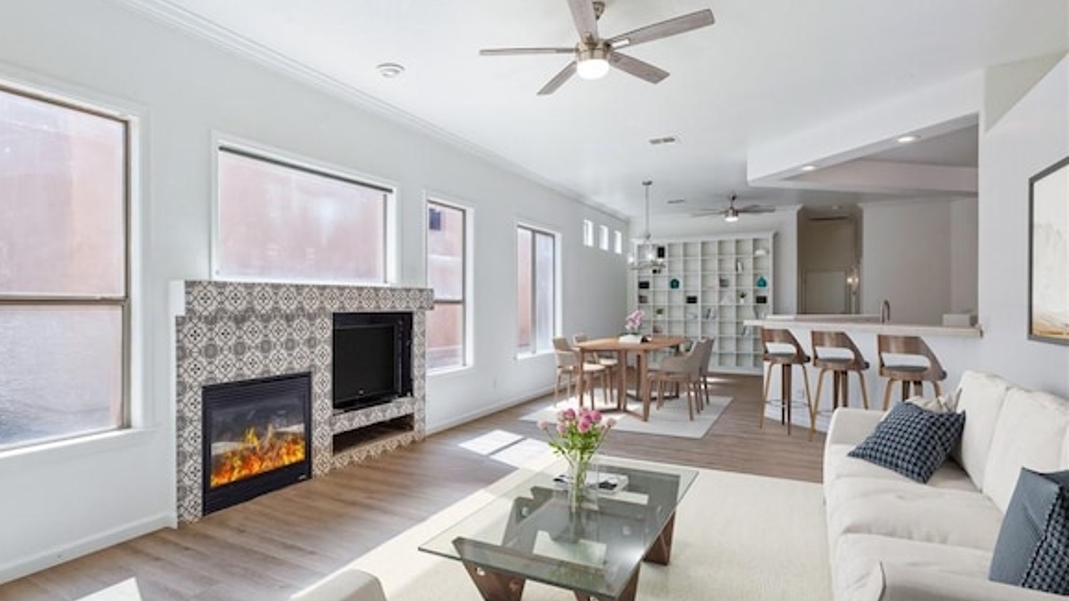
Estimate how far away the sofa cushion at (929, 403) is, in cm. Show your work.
Opposite edges: (904, 401), (961, 393)
Physical size ≈ 31.2 cm
Size in pixels = √((961 - 904)² + (401 - 393)²) = 58 px
Focal length ≈ 560 px
Distance = focal length · physical size / size in pixels = 560 · 31.2 / 58 = 301.2 cm
